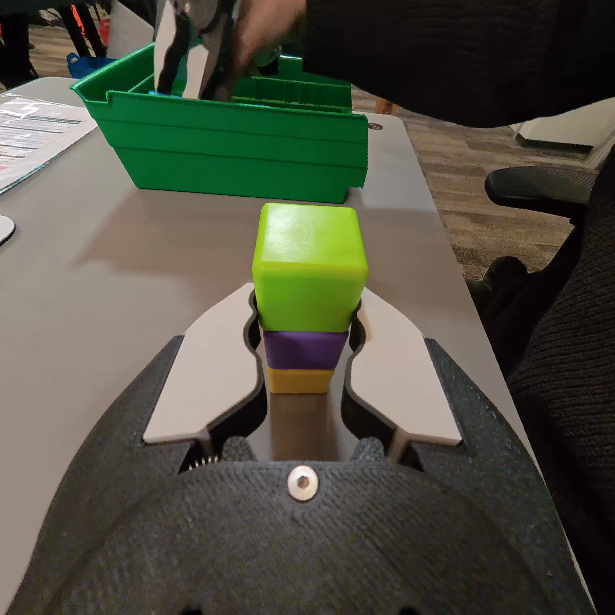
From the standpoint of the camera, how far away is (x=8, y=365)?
7.29 inches

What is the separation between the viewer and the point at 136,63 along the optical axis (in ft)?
1.06

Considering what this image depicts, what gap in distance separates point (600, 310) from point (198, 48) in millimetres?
411

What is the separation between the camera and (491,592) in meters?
0.04

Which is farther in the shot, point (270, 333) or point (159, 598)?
point (270, 333)

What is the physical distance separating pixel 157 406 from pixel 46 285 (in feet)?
0.83

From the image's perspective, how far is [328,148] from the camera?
0.909ft

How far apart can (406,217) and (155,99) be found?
0.30 meters

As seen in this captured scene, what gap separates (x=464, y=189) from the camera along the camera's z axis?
6.056ft

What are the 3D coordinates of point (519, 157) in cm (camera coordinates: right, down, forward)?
(186.0, -131.2, 226.1)

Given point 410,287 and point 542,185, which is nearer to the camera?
point 410,287

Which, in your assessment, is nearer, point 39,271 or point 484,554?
point 484,554

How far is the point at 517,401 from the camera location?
21.9 cm

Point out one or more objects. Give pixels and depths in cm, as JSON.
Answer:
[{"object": "lime green cube", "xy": [309, 266], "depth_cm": 9.0}, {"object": "purple block", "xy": [304, 349], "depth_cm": 13.0}, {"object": "grey counter", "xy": [139, 253], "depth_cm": 26.1}, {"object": "green plastic bin", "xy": [233, 150], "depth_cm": 28.1}, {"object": "office chair armrest", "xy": [539, 186], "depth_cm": 32.7}, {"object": "yellow block", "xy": [301, 381], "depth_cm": 16.3}]

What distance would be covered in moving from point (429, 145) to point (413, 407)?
2.83 metres

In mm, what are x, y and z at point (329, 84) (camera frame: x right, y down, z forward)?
(33, -342, 395)

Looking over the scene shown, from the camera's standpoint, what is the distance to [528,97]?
0.27 meters

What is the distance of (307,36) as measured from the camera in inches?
10.61
